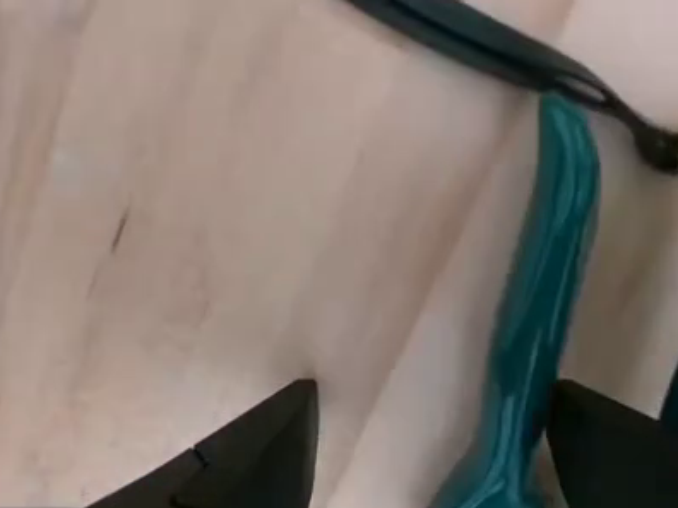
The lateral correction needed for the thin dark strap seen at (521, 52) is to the right.
